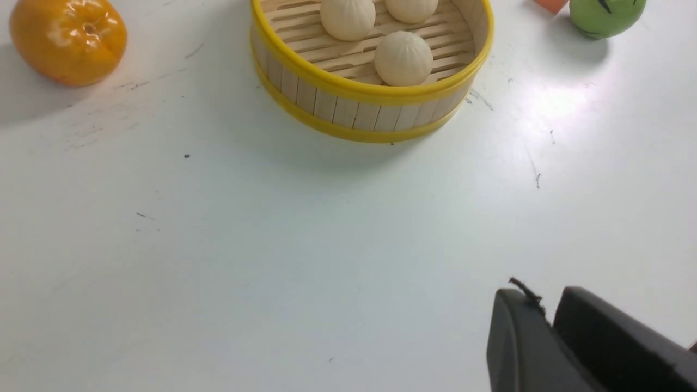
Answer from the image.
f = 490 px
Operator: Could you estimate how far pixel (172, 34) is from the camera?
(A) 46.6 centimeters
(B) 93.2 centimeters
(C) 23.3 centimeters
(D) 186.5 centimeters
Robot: (A)
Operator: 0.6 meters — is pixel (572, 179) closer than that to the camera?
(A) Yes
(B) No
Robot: (A)
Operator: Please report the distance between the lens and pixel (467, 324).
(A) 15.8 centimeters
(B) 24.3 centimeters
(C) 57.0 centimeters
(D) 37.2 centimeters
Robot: (D)
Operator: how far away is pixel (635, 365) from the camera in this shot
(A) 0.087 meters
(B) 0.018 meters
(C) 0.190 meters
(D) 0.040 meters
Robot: (A)
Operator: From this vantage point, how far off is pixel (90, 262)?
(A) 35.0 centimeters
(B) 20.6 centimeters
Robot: (A)
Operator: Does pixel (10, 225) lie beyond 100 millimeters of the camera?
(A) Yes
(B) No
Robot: (A)
